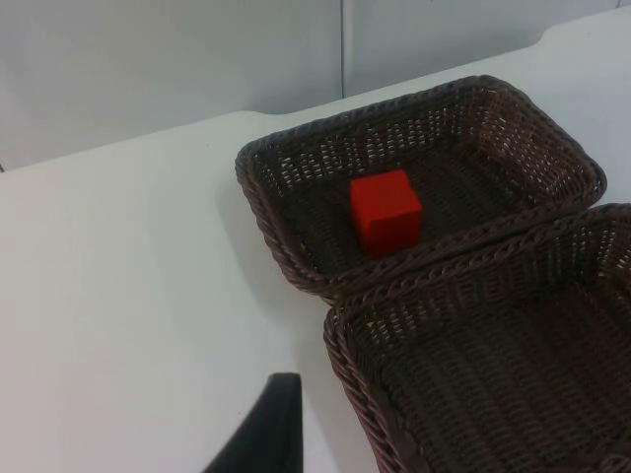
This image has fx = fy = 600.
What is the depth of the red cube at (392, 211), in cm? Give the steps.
Real size: about 5.9 cm
Edge pixels: (353, 221), (420, 204)
Apparent size = sqrt((420 - 353)^2 + (221 - 204)^2) = 69 px
Distance = focal length * real size / apparent size = 600 * 5.9 / 69 = 51.3 cm
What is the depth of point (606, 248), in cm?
51.2
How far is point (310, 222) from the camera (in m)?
0.57
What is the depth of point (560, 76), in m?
0.72
